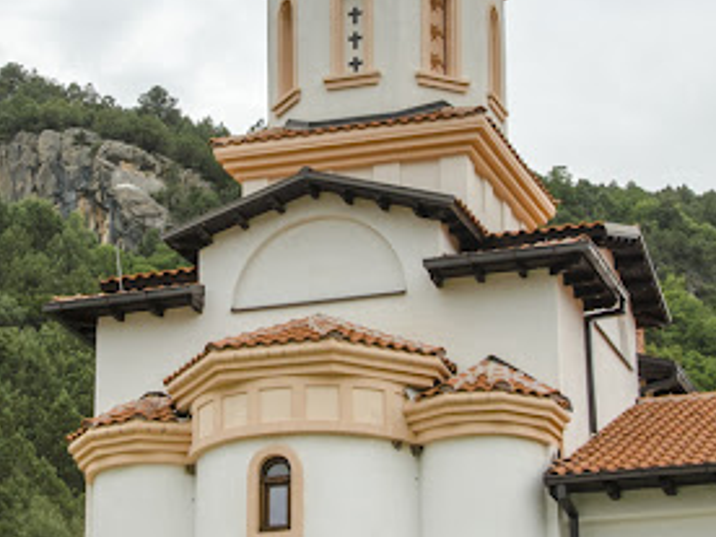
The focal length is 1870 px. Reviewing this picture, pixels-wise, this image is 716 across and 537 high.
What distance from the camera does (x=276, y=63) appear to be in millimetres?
27279

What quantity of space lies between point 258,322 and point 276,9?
5828 millimetres

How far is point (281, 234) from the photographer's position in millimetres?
23900

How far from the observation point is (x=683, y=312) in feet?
174

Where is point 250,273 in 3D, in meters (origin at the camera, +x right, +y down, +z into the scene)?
(-1.38, 0.07, 23.98)

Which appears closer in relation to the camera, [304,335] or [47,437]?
[304,335]

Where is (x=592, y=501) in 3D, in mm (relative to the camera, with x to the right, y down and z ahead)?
(2732, 2716, 21688)

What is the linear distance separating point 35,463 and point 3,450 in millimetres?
1092

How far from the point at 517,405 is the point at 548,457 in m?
0.96

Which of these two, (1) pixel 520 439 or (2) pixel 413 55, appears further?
(2) pixel 413 55

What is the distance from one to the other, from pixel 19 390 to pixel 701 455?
4425cm

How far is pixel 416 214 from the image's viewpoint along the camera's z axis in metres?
23.3

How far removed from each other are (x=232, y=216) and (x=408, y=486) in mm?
4482

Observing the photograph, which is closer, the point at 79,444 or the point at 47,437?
the point at 79,444

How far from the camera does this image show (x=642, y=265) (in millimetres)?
25747

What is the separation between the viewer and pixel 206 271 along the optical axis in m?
24.2

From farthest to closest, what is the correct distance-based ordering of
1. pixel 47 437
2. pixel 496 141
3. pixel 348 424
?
pixel 47 437 → pixel 496 141 → pixel 348 424

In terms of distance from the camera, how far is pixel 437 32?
26677mm

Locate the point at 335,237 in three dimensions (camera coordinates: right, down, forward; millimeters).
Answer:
(-279, -395, 23715)

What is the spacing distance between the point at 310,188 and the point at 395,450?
3850mm

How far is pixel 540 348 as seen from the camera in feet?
74.2

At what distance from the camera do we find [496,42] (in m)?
27.4

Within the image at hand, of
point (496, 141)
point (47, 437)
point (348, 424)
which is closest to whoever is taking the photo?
point (348, 424)
